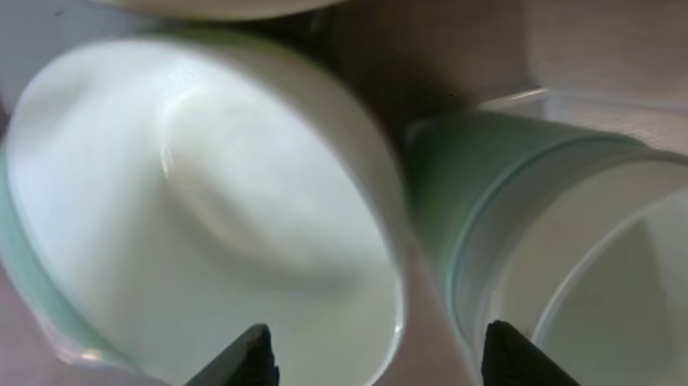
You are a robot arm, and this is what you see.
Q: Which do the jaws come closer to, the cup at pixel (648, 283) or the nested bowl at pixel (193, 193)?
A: The cup
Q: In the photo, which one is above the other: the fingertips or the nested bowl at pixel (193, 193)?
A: The nested bowl at pixel (193, 193)
